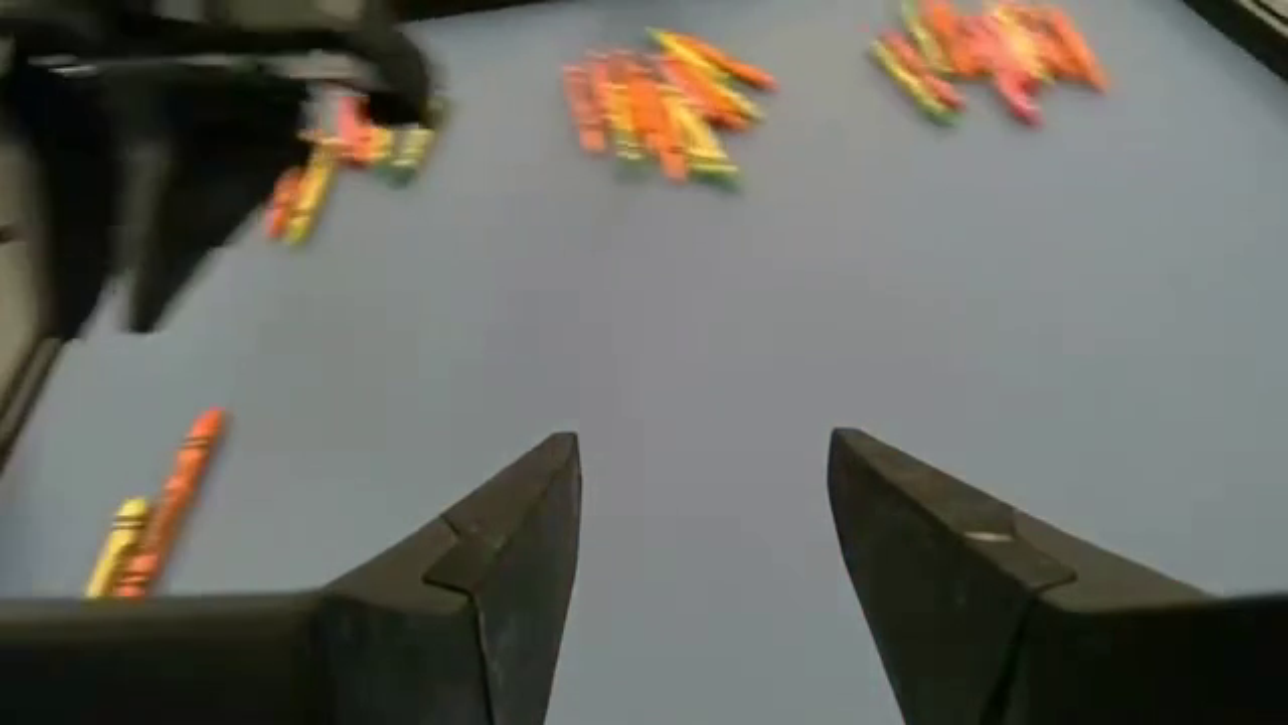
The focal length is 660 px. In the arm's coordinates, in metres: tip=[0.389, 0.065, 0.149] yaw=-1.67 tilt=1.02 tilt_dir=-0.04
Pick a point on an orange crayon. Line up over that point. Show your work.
Orange crayon: pixel (145, 564)
Where the gripper would land: (710, 679)
Gap right in the image ≈ -0.227 m
Gap up in the image ≈ 0.043 m
Image right, in the arm's axes = (cos(yaw), sin(yaw)) = (cos(-1.67), sin(-1.67)) = (-0.099, -0.995)
Image up, in the arm's axes = (-sin(yaw), cos(yaw)) = (0.995, -0.099)
Move = gap right * image right + gap up * image up = -0.227 * (-0.099, -0.995) + 0.043 * (0.995, -0.099) = (0.065, 0.222) m
Goal = tip + move = (0.389, 0.065) + (0.065, 0.222) = (0.454, 0.287) m
Distance to move = sqrt(0.065^2 + 0.222^2) = 0.231 m
Lined up before moving (within 0.02 m)? 0.231 >= 0.02, so no
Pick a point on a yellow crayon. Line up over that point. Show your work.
Yellow crayon: pixel (296, 234)
Where the gripper would land: (710, 679)
Gap right in the image ≈ -0.221 m
Gap up in the image ≈ 0.230 m
Image right, in the arm's axes = (cos(yaw), sin(yaw)) = (cos(-1.67), sin(-1.67)) = (-0.099, -0.995)
Image up, in the arm's axes = (-sin(yaw), cos(yaw)) = (0.995, -0.099)
Move = gap right * image right + gap up * image up = -0.221 * (-0.099, -0.995) + 0.230 * (0.995, -0.099) = (0.251, 0.197) m
Goal = tip + move = (0.389, 0.065) + (0.251, 0.197) = (0.640, 0.262) m
Distance to move = sqrt(0.251^2 + 0.197^2) = 0.319 m
Lined up before moving (within 0.02 m)? 0.319 >= 0.02, so no
